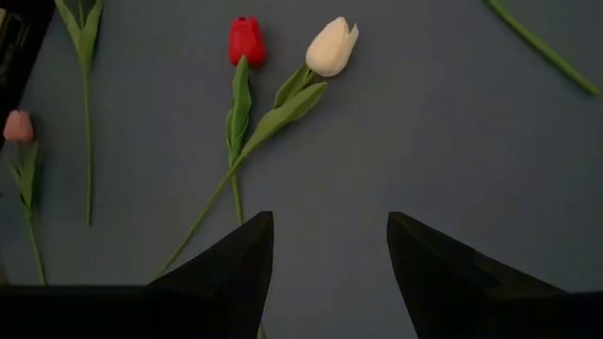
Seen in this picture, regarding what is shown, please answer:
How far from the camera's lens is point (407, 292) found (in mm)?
91

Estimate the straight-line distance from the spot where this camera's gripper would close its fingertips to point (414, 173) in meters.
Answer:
0.150

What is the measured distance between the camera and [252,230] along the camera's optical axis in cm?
8.7

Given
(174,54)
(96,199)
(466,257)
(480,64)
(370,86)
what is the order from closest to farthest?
(466,257)
(480,64)
(370,86)
(174,54)
(96,199)

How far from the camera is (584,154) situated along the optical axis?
0.196m

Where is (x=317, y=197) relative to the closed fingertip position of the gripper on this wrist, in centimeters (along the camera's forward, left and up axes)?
(15.9, -0.1, -0.5)

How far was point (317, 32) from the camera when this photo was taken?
10.72 inches

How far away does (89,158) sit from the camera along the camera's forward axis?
1.281ft

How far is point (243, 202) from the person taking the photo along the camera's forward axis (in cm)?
29.8

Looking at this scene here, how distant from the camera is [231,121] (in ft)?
0.936

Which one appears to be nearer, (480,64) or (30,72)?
(480,64)

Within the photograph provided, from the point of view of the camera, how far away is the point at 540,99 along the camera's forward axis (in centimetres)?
20.7

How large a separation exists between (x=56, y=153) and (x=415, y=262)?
505 millimetres

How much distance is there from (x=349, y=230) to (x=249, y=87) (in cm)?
16.5

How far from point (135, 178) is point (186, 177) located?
0.258ft

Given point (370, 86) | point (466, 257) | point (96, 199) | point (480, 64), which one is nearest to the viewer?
point (466, 257)

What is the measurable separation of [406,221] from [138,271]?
356 mm

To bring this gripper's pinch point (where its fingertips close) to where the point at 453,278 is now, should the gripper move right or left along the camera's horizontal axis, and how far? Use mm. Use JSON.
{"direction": "right", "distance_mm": 23}

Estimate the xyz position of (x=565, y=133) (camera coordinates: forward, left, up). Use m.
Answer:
(0.201, -0.174, 0.025)

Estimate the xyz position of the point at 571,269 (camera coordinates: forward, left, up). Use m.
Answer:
(0.197, -0.174, -0.064)

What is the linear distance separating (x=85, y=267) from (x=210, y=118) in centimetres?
26.9

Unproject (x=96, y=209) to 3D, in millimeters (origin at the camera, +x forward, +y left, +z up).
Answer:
(385, 262, -49)

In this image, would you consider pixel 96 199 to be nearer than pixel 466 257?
No

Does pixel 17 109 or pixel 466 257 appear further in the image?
pixel 17 109

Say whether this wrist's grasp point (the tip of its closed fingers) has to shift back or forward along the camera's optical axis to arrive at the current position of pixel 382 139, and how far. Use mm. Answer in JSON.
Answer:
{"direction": "forward", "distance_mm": 139}

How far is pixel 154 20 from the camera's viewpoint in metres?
0.352

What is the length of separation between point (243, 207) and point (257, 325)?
0.217 meters
